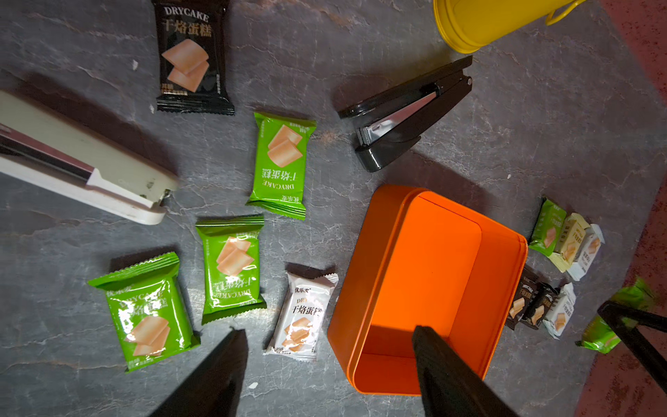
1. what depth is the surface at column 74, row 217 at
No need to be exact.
0.17 m
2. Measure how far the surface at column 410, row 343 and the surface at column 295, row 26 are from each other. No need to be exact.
0.35 m
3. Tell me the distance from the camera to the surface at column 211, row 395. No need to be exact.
0.07 m
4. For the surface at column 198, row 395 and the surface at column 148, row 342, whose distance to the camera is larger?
the surface at column 148, row 342
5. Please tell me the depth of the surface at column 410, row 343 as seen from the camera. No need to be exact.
0.30 m
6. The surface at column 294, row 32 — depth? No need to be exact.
0.21 m
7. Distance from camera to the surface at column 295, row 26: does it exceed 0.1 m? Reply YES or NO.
YES
